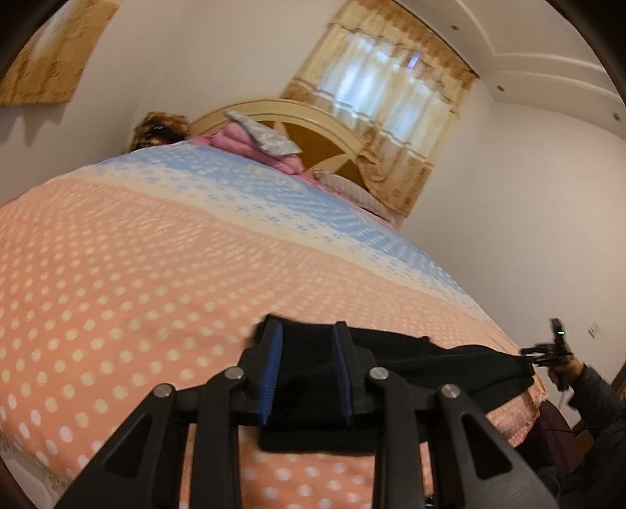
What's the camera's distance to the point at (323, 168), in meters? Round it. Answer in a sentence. The camera sees the point at (323, 168) at a depth of 1.8 metres.
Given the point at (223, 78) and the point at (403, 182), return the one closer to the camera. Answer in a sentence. Of the point at (223, 78) and the point at (403, 182), the shallower in depth is the point at (223, 78).
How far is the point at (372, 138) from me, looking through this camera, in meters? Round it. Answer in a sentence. Looking through the camera, the point at (372, 138) is about 1.7 metres away.
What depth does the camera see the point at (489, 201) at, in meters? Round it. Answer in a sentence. The point at (489, 201) sits 1.6 metres from the camera.
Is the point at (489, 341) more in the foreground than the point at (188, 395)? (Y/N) N
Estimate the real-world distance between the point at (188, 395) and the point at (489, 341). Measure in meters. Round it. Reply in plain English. Straight-line distance, the point at (188, 395) to the point at (489, 341): 0.8 metres.
